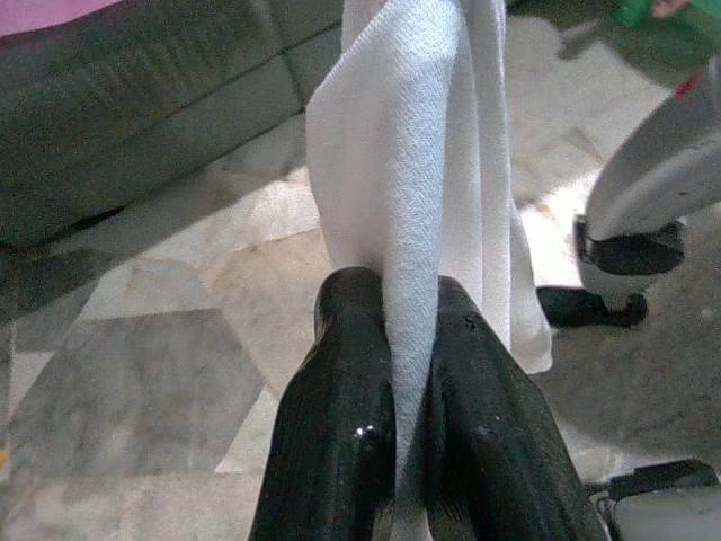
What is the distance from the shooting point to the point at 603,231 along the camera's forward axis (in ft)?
1.340

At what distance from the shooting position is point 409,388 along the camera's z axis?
0.065 metres

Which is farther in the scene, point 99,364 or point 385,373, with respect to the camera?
point 99,364

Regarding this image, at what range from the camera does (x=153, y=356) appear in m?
0.814

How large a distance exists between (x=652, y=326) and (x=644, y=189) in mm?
428

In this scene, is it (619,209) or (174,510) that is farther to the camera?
(174,510)

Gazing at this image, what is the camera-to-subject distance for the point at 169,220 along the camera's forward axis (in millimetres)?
910

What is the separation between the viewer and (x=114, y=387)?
2.642 feet

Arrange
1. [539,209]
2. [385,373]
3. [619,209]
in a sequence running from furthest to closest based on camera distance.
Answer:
[539,209] → [619,209] → [385,373]

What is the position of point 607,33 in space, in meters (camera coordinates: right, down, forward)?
(0.506, -0.487, 0.918)

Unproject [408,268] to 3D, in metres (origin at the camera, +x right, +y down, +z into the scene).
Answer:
(0.007, 0.000, 0.066)

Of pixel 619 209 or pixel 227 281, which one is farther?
pixel 227 281

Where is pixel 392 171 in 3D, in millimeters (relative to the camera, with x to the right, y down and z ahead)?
(5, -15, 67)

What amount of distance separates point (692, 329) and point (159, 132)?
89.8 cm

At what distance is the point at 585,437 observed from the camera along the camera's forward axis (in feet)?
2.089

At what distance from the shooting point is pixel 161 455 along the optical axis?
2.428ft

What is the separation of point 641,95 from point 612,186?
25.23 inches

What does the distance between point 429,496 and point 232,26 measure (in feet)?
2.404

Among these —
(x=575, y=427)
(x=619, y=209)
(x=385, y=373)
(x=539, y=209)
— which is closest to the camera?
(x=385, y=373)

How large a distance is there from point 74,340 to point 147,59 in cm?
53.9

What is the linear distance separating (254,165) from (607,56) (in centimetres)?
74.6

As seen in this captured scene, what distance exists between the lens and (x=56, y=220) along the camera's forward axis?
2.787 feet

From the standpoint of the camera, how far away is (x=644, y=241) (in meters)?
0.403
